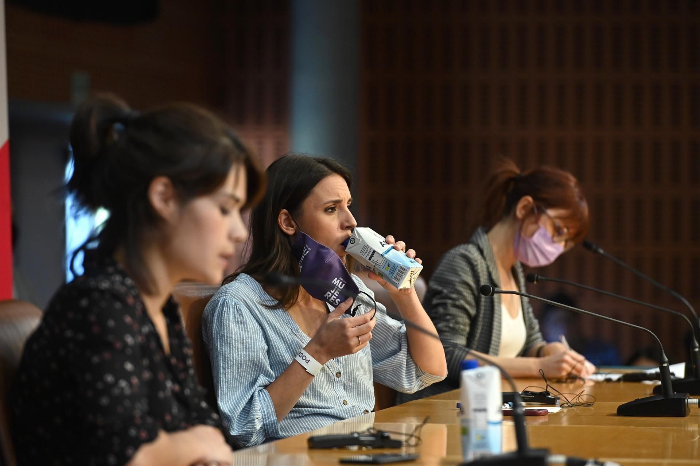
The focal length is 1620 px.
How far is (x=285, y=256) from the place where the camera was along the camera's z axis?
4.89 metres

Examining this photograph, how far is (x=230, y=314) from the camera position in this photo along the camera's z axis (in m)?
4.46

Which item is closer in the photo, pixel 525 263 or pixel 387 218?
pixel 525 263

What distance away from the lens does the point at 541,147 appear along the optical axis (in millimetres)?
14086

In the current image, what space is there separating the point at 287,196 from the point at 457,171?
9422mm

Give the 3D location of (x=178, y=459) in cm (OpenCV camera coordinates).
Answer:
(-29, 39, 279)

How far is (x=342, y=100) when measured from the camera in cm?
1310

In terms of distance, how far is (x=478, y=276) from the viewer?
22.4 feet

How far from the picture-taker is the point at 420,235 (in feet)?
46.9

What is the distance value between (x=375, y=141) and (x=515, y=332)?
743 cm

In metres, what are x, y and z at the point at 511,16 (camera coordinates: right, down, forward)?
(1.41, -1.88, 14.14)

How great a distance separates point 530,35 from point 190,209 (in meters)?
11.5

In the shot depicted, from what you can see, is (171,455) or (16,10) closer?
(171,455)

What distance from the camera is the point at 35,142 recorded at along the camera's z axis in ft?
45.0

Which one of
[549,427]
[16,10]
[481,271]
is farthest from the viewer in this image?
[16,10]

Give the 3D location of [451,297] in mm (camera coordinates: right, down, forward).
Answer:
(419, 266, 6707)

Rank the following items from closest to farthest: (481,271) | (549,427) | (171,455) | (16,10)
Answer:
(171,455)
(549,427)
(481,271)
(16,10)

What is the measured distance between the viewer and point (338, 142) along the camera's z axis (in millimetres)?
13187

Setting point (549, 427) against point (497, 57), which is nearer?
point (549, 427)

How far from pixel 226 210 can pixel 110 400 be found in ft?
1.77

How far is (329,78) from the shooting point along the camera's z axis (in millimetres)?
13078

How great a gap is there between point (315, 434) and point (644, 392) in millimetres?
2321

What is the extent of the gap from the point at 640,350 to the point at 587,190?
155 inches
